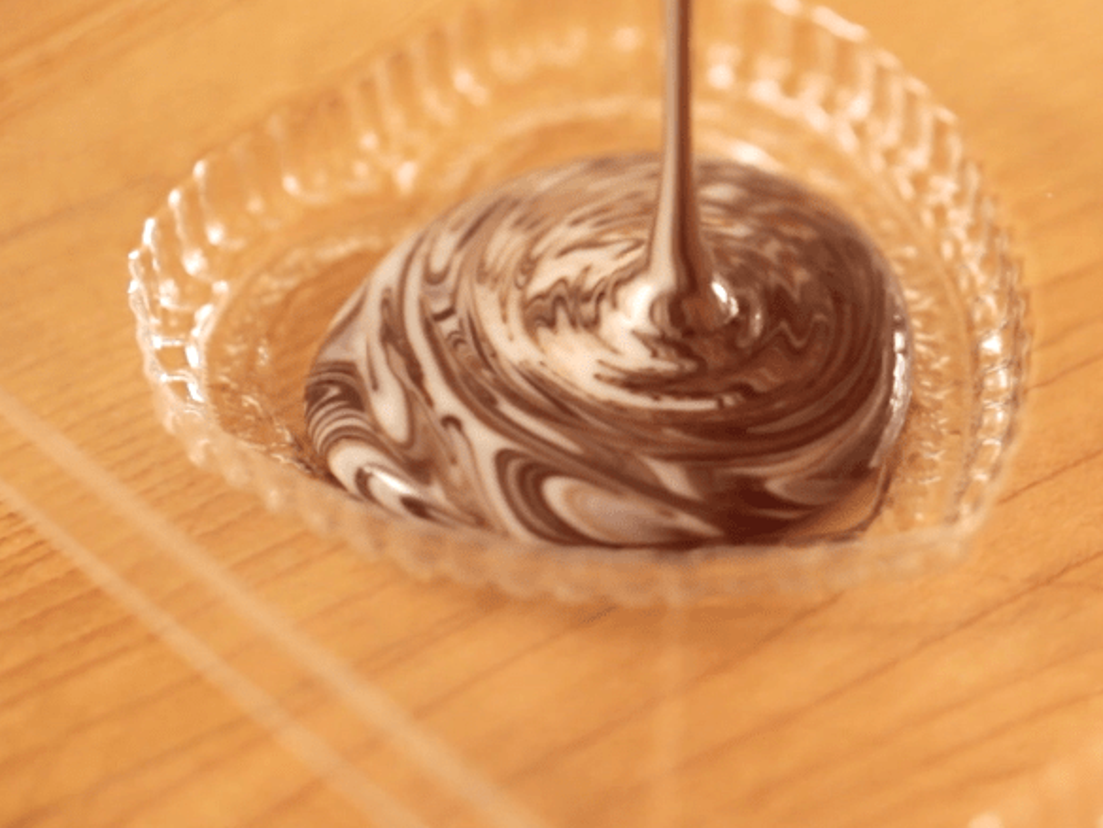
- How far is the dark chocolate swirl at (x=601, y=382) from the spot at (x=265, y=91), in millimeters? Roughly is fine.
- That's roughly 47 millimetres.
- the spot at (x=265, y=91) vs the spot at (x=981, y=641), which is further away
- It would be the spot at (x=265, y=91).
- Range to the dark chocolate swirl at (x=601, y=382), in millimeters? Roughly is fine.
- Looks like 222 millimetres.
